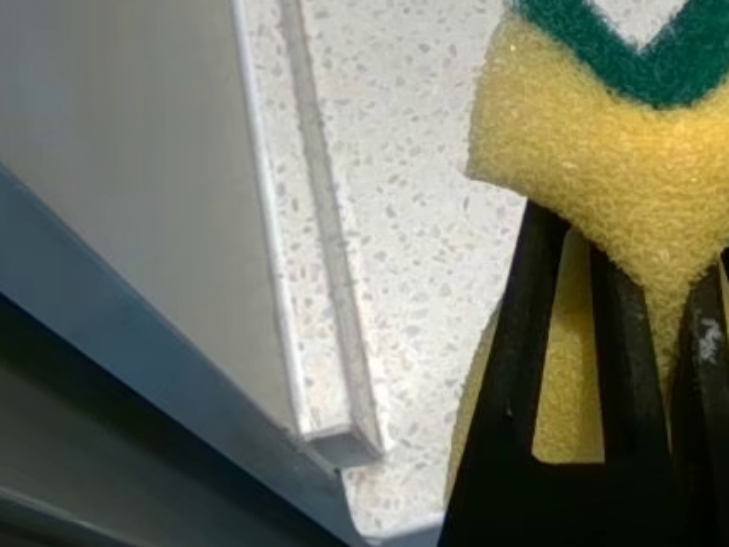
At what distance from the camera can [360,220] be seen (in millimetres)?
380

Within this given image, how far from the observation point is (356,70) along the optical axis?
0.40 metres

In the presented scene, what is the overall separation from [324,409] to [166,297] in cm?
10.0

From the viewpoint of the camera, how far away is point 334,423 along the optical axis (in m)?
0.31

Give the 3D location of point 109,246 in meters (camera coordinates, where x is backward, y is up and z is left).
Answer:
(-0.196, 0.005, 0.041)

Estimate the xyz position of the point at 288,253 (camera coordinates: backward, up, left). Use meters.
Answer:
(-0.333, 0.006, 0.020)

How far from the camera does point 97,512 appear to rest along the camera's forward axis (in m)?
0.27

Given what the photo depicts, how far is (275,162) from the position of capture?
0.35 metres

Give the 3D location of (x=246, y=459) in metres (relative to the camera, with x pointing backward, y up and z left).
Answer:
(-0.306, -0.048, 0.029)

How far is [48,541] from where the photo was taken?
10.76 inches

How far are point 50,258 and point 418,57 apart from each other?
0.24m

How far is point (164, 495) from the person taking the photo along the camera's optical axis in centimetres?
31.6

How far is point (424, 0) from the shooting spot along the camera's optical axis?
40.8 centimetres

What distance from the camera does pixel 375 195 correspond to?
0.38 m
